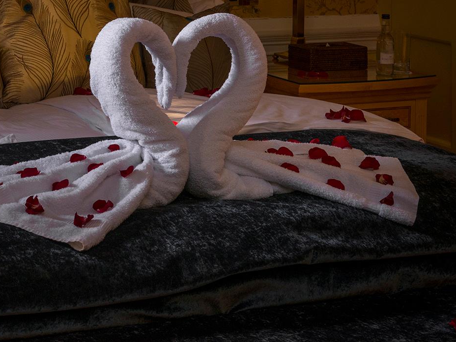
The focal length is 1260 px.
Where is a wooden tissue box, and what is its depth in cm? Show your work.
Location: (327, 57)
Edges: (288, 56), (367, 57)
Apparent size = √((367 - 288)² + (57 - 56)²) = 79 px
Real size ≈ 28.0 cm
Distance = focal length × real size / apparent size = 1260 × 28.0 / 79 = 446.6 cm
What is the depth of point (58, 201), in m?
2.69
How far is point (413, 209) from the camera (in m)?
2.71
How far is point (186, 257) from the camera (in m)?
2.53
